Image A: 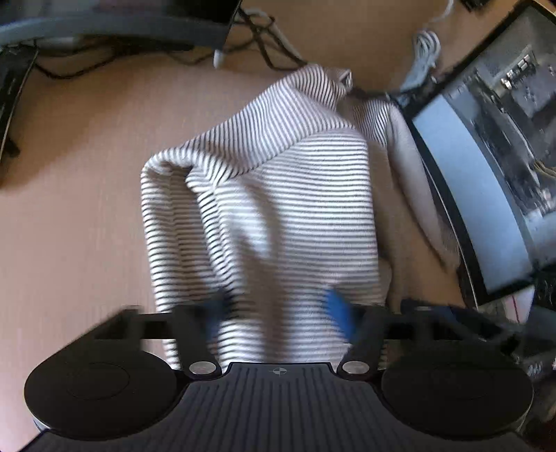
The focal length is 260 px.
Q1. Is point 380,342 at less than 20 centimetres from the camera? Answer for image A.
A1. Yes.

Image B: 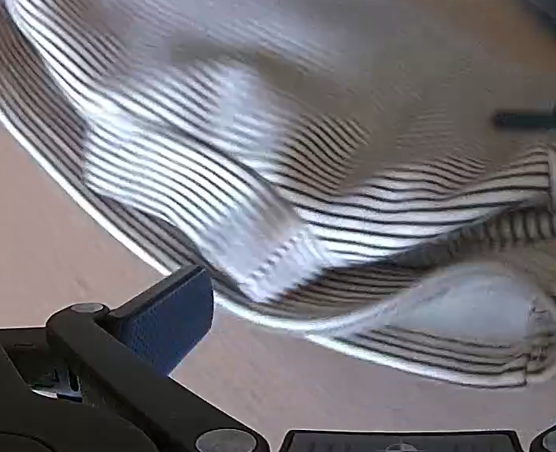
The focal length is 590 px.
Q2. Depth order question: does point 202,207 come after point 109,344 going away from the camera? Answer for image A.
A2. Yes.

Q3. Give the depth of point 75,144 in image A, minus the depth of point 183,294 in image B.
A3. 2.2 centimetres.

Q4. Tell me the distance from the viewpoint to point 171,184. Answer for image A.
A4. About 15.4 centimetres.

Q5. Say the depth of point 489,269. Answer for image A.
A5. About 25.1 centimetres.

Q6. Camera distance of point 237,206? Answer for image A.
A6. About 15.1 centimetres.

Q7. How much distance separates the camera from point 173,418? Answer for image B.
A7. About 7.3 centimetres.

